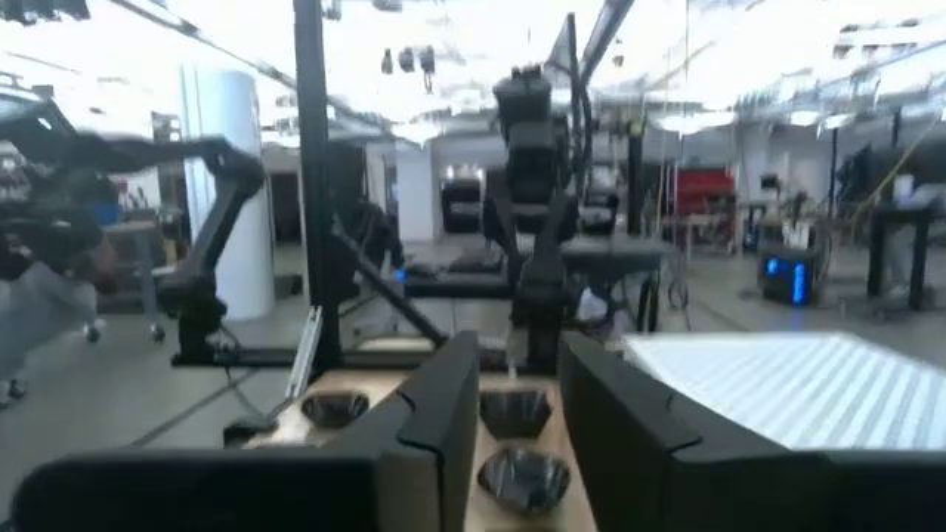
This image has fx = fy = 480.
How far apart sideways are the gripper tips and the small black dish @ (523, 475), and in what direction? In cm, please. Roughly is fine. right 3 cm
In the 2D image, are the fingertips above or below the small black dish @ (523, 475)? above
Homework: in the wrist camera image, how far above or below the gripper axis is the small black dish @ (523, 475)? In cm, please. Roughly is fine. down 28 cm
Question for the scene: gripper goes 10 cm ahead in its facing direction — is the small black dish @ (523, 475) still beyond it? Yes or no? yes
